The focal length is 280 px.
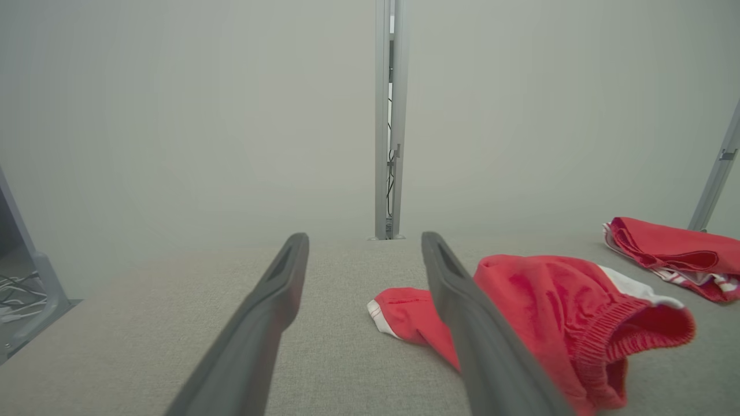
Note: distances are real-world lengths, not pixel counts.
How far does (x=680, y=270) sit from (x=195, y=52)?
3.116ft

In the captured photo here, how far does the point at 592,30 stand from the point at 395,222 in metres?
0.672

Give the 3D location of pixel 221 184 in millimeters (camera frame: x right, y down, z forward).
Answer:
(-380, -97, 715)

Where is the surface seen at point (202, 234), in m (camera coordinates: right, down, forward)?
(-0.457, 0.034, 0.760)

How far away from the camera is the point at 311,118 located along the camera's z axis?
678mm

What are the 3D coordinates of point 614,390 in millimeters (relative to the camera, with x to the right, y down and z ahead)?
(175, 122, 195)

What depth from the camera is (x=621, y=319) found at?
0.178 metres

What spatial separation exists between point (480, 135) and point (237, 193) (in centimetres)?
64.7

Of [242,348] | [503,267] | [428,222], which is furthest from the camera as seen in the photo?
[428,222]

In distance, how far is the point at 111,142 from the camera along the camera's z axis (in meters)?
0.649

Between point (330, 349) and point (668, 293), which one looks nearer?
point (330, 349)

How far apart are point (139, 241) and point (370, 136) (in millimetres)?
685

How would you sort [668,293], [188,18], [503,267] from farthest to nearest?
[188,18]
[668,293]
[503,267]

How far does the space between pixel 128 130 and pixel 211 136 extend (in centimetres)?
19.2

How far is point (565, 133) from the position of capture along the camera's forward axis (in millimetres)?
736

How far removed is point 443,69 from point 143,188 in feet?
2.630

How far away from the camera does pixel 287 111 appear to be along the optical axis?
2.189 feet

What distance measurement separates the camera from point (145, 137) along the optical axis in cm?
65.4

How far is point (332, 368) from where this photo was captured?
25.2cm

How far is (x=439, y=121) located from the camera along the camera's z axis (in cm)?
71.6

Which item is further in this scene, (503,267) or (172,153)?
(172,153)

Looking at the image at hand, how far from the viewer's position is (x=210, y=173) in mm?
702

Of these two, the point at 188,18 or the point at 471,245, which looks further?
the point at 188,18
